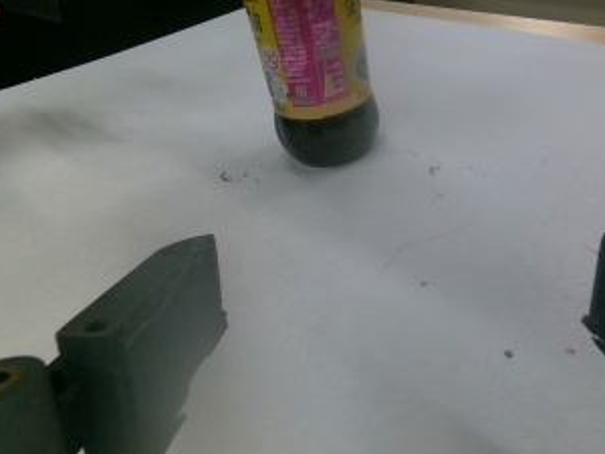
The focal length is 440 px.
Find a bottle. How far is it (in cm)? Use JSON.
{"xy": [303, 15], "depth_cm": 21.1}
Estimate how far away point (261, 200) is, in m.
0.254
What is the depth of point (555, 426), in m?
0.139
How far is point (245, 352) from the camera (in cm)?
17.6
